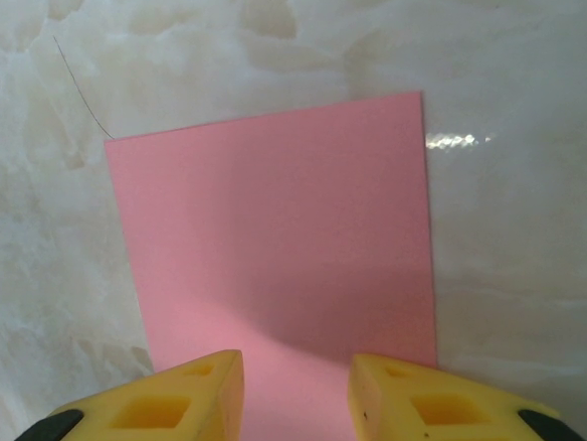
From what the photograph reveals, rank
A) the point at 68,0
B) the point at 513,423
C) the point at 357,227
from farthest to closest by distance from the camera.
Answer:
1. the point at 68,0
2. the point at 357,227
3. the point at 513,423

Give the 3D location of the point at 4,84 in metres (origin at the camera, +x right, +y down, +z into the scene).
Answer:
(-0.102, -0.048, 0.139)

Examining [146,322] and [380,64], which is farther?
[146,322]

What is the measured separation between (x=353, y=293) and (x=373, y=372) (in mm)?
16

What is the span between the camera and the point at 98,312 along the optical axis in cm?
14.4

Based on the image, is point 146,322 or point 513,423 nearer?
point 513,423

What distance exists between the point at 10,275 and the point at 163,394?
0.15m

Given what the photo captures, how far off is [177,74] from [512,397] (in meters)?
0.10

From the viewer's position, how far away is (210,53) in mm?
90

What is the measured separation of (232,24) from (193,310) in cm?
7.6

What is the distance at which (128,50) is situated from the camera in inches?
4.07

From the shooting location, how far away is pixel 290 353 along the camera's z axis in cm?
9.9

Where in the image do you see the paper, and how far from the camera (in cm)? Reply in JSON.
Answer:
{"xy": [278, 244], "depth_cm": 9.3}

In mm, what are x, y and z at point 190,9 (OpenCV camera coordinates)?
(-24, -48, 90)

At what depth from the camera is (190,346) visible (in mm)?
120

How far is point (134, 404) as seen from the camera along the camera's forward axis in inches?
2.72

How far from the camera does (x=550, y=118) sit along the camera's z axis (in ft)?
0.20

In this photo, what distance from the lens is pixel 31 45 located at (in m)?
0.12
